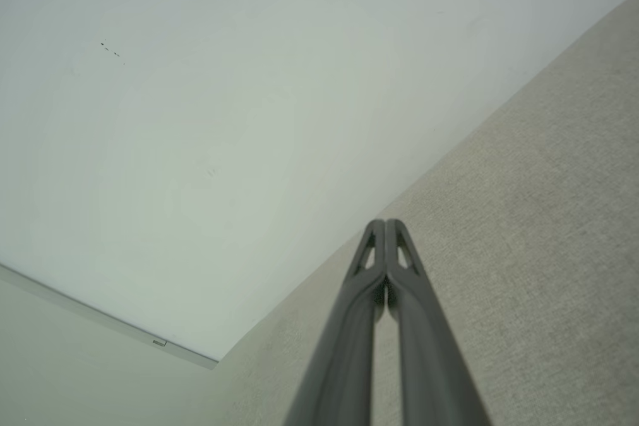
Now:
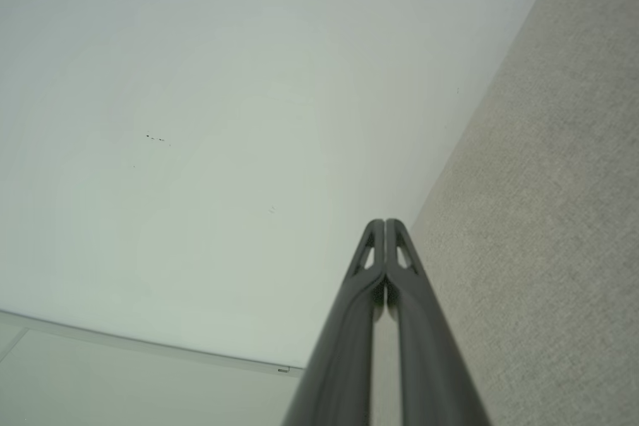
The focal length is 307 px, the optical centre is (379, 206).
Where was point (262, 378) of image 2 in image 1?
[128, 345]
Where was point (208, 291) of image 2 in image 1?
[101, 232]
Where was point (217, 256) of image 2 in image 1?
[127, 198]
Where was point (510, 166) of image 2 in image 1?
[470, 215]
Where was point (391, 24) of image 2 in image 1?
[400, 44]
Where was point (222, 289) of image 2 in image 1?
[119, 235]
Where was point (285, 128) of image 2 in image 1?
[258, 95]
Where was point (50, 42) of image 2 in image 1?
out of view
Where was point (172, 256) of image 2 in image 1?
[73, 180]
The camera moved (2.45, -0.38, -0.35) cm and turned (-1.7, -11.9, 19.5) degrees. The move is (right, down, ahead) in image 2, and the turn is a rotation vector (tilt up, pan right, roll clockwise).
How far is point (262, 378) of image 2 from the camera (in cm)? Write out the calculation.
Same point in image 1: (128, 345)
Lens distortion: small
Without the rotation = (128, 345) rotated by (1.7, 11.9, -19.5) degrees = (270, 375)
Disparity in x = 270 - 262 = 8 px, too small to triangulate
Depth ~ 108.1 cm
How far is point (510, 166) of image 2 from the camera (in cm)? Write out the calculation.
Same point in image 1: (470, 215)
Lens distortion: small
Without the rotation = (470, 215) rotated by (1.7, 11.9, -19.5) degrees = (540, 161)
Disparity in x = 540 - 510 = 30 px
Pixels from centre = 540 - 379 = 161 px
Depth = (focal length * move right - pixels from centre * move ahead) / disparity = (307 * 2.45 - 161 * (-0.35)) / 30 = (752.15 - (-56.35)) / 30 = 808.5 / 30 = 26.9 cm
